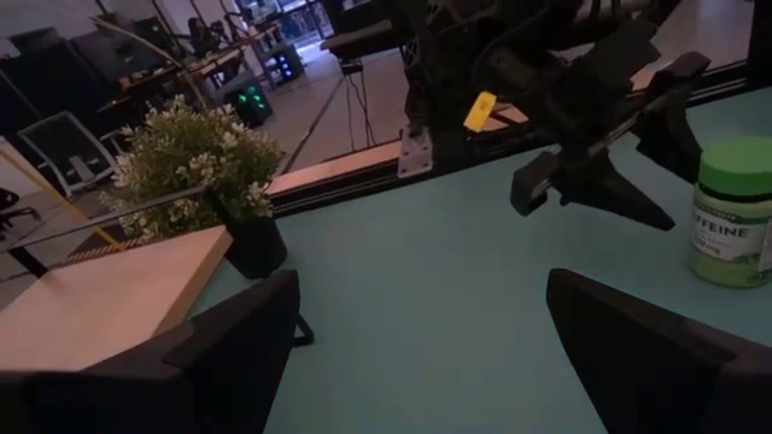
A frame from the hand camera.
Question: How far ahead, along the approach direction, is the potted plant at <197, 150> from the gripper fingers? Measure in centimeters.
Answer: I'd say 28.4 centimeters.

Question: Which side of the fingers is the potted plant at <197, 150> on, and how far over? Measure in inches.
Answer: Just about 7.8 inches left.

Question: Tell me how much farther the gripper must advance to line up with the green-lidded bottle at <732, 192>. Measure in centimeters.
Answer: About 12.9 centimeters along the axis.

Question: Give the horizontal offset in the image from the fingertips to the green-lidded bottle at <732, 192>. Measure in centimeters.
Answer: Something like 19.6 centimeters right.

